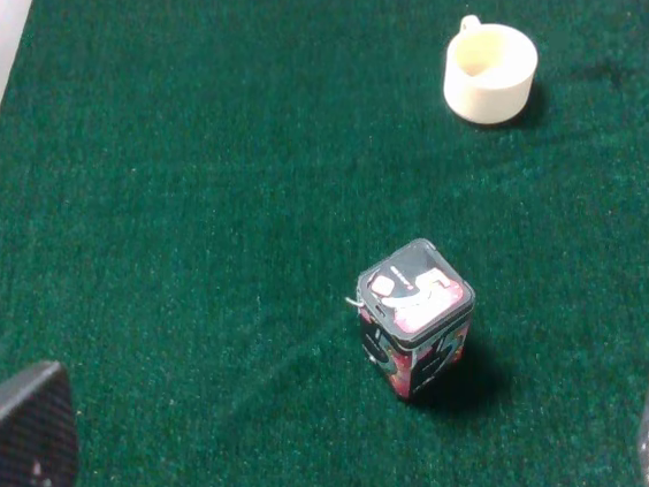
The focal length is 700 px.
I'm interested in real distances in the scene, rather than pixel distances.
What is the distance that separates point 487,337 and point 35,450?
1.050ft

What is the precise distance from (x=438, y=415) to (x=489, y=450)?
30 millimetres

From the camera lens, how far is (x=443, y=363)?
0.355 meters

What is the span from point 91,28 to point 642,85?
40.7cm

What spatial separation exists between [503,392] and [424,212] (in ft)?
0.393

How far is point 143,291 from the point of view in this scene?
422 mm

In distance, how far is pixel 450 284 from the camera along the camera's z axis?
31.6cm

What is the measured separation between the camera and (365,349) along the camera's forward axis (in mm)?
382

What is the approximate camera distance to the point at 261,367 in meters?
0.390

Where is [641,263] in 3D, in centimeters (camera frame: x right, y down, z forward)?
(18.1, 1.1, 40.3)

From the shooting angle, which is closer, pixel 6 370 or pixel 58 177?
pixel 6 370

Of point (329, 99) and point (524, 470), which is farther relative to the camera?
point (329, 99)

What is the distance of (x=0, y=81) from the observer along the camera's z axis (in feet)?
1.733

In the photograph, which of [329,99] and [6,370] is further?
[329,99]

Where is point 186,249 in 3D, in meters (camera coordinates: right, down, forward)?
(-0.085, 0.004, 0.435)

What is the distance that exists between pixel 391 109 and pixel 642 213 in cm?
17.2

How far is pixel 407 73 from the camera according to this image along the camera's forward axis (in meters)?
0.495

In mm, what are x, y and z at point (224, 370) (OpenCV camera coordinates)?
(-55, 70, 391)

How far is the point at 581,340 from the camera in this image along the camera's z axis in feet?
1.251

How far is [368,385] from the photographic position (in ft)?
1.243

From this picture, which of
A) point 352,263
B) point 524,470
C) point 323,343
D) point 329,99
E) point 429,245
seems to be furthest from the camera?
point 329,99

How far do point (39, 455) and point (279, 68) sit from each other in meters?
0.442

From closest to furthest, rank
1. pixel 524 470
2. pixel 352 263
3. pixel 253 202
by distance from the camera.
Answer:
pixel 524 470, pixel 352 263, pixel 253 202
